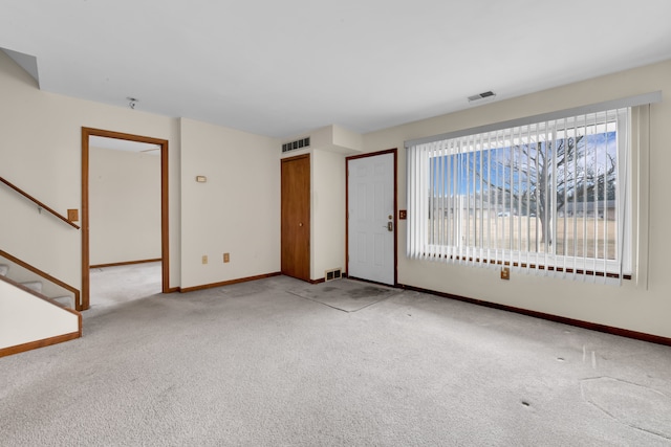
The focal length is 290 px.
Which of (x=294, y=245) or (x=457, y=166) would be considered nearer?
(x=457, y=166)

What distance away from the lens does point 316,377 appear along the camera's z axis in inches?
80.0

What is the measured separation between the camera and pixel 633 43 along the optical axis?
2.24 meters

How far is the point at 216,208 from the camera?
4.46 m

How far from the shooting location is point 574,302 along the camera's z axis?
2947 mm

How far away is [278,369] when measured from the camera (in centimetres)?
214

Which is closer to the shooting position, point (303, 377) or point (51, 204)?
point (303, 377)

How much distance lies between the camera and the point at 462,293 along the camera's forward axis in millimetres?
3750

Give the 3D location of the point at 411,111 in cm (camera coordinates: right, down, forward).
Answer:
(97, -144, 378)

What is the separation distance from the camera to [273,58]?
2463 mm

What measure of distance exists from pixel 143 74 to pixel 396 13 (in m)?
2.33

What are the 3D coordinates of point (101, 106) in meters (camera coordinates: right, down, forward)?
(-2.80, -1.41, 3.53)

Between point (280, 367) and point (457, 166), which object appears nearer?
point (280, 367)

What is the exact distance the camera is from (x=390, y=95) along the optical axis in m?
3.27

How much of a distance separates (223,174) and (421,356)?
12.2ft

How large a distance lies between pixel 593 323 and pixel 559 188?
52.9 inches

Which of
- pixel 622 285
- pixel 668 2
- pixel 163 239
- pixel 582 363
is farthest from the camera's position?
pixel 163 239

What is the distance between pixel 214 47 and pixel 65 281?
3096 millimetres

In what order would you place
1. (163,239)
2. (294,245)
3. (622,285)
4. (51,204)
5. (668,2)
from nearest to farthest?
1. (668,2)
2. (622,285)
3. (51,204)
4. (163,239)
5. (294,245)

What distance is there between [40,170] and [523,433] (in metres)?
4.77

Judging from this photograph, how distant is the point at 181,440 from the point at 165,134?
12.4 feet

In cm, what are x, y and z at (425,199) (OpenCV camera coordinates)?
(123, -33, 403)

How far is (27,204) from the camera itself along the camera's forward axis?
10.2 feet
